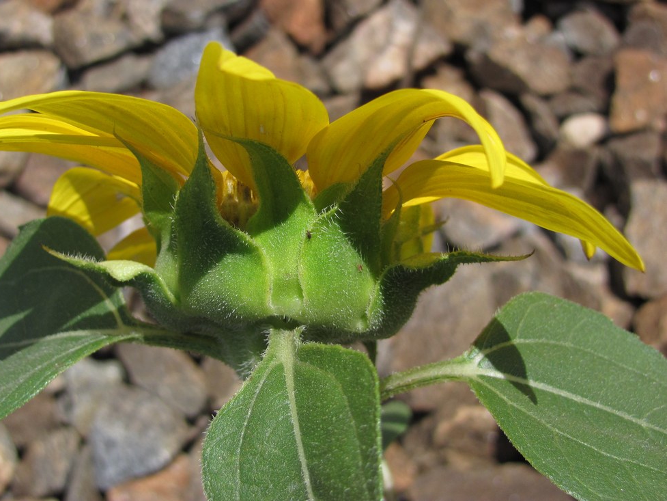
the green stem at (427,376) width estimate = 3 millimeters
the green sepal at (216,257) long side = 26 millimeters
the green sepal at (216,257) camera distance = 142 millimeters
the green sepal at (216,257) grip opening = 11 millimeters
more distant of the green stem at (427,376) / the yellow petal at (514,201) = the green stem
